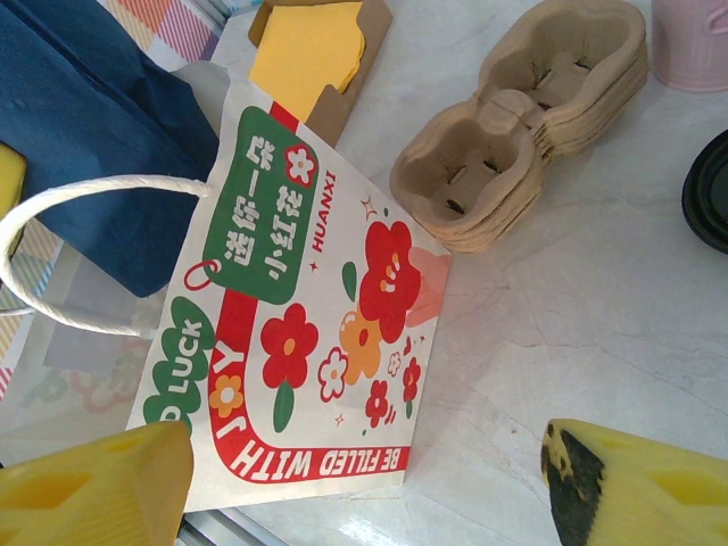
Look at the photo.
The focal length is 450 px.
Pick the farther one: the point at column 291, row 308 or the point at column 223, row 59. The point at column 223, row 59
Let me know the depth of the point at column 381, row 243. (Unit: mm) About 316 mm
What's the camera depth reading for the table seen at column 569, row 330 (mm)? About 348 mm
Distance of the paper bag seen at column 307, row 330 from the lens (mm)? About 253 mm
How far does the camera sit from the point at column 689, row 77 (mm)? About 347 mm
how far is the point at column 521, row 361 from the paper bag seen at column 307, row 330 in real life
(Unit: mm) About 196 mm
